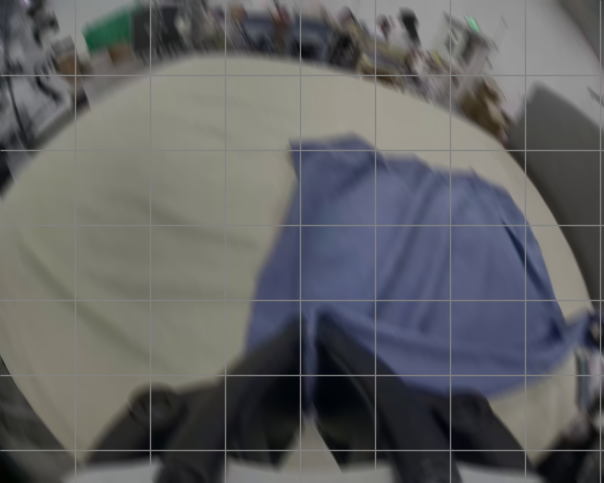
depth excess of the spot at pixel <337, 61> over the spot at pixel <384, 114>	249.1 centimetres.
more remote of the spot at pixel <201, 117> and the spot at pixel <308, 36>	The spot at pixel <308, 36>.
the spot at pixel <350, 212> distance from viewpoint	30.4 centimetres.
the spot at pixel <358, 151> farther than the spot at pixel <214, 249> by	12.4 centimetres.
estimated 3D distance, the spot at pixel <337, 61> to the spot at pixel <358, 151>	419.5 centimetres.
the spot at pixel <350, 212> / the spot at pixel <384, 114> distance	50.4 centimetres.
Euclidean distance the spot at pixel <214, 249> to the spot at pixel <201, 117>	36.1 centimetres.
